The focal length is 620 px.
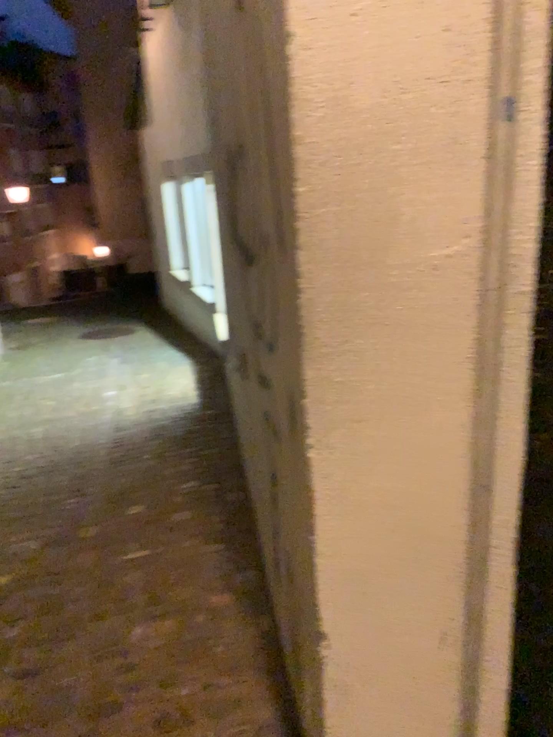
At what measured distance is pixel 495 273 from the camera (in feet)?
2.66

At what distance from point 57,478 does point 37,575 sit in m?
0.97

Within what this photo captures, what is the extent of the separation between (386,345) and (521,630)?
1.75 feet

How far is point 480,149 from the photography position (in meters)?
0.76

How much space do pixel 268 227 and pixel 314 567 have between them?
0.55m

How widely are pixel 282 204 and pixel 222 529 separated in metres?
1.88

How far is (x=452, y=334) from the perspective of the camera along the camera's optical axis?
0.84 m

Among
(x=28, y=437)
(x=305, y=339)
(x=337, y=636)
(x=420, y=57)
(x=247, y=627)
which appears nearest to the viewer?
(x=420, y=57)

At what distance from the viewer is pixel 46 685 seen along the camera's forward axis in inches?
67.8

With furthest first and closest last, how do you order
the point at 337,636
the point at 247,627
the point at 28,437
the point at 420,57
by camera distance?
the point at 28,437, the point at 247,627, the point at 337,636, the point at 420,57

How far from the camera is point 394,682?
40.8 inches

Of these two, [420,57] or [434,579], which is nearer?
[420,57]

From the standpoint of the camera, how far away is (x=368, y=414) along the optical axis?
899mm

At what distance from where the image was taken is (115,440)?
370 cm

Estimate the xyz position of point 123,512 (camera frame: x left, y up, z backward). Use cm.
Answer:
(67, -68, -274)

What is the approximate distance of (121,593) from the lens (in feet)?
6.94

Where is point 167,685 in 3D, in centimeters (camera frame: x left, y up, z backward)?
(29, -88, -167)

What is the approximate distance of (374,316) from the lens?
854 mm

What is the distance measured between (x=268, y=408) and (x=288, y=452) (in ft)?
0.75

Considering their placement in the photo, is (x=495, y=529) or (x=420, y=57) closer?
(x=420, y=57)

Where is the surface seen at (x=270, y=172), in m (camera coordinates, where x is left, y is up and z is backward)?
(0.01, 0.27, -0.87)

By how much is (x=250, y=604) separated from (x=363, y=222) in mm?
1501

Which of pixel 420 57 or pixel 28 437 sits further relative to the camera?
pixel 28 437
